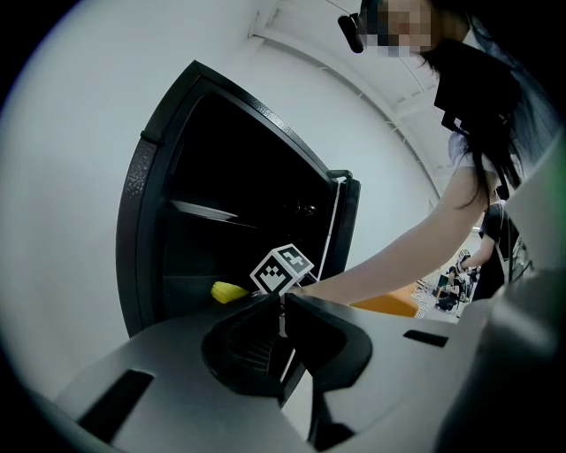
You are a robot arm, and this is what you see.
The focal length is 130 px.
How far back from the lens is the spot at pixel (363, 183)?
Depth: 1.22 m.
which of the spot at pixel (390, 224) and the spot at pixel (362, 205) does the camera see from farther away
I think the spot at pixel (390, 224).
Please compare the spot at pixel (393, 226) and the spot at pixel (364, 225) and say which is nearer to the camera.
The spot at pixel (364, 225) is the nearer one.
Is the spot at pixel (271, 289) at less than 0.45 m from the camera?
yes
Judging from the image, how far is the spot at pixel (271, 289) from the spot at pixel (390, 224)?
It comes to 1.91 m.
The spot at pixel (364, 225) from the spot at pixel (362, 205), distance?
Straight line: 0.21 m.
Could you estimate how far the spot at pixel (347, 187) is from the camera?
Close to 0.31 m.
